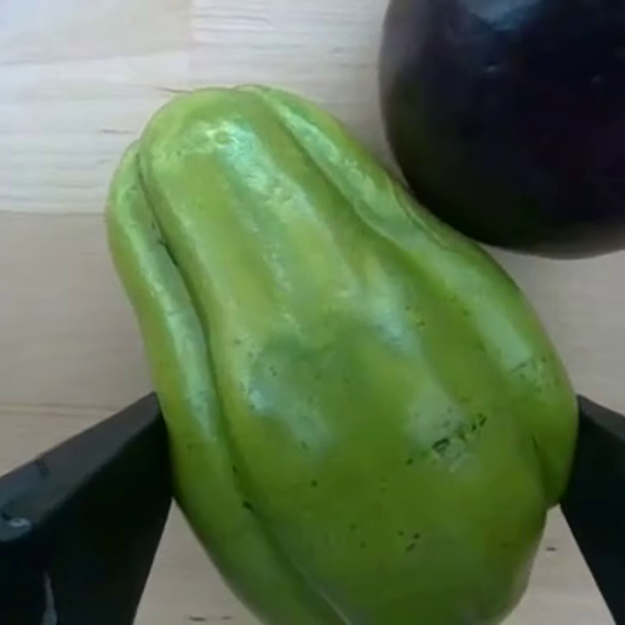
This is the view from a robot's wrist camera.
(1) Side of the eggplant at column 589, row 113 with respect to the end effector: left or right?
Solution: Right
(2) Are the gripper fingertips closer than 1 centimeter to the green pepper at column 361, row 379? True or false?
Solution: False
